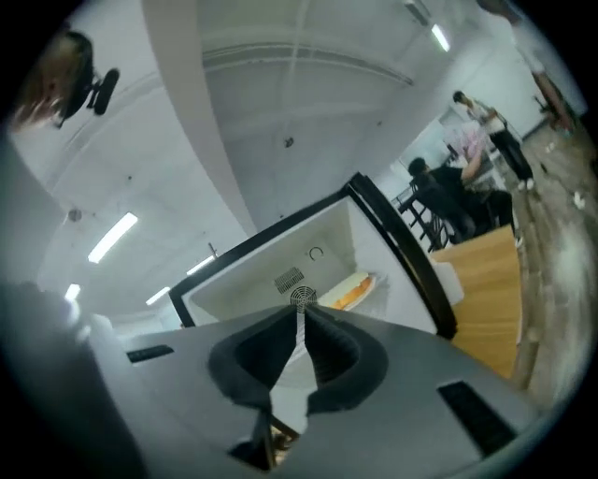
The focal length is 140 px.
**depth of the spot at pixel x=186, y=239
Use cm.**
325.6 cm

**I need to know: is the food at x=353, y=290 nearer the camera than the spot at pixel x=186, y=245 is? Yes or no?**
yes

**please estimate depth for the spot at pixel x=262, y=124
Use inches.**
77.6 in

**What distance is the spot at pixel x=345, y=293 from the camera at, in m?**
0.267 m

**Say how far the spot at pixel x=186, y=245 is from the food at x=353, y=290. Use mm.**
4596 mm

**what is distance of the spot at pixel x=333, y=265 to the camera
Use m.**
0.442 m

